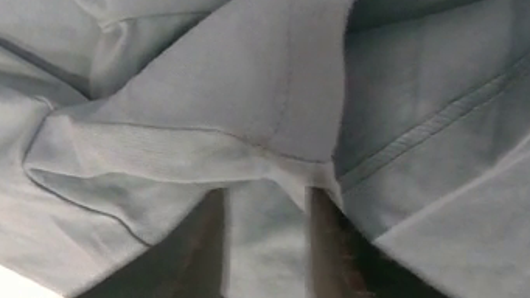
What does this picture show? A close-up of rumpled grey-green cloth with stitched seams, with two blurry gripper fingers at the bottom.
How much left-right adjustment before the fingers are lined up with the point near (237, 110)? 0.8 cm to the left
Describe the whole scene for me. A crumpled piece of grey-green fabric, likely a garment, fills almost the whole view, with visible folds and stitched seams. Two blurry dark gripper fingers reach in from the bottom edge. A bit of bright white surface shows at the lower left corner.
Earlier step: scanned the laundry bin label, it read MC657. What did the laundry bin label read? MC657
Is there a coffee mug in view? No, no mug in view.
